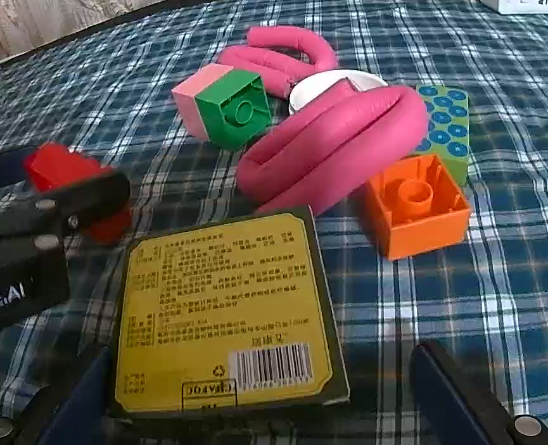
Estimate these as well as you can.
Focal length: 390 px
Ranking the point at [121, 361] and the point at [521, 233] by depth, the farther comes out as the point at [521, 233].
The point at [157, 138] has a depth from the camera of twenty-two centimetres.
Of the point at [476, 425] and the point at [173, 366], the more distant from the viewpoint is the point at [173, 366].
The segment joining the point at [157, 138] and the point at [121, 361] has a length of sixteen centimetres.
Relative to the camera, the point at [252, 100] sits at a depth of twenty centimetres.
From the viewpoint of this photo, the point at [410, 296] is thirteen centimetres away.
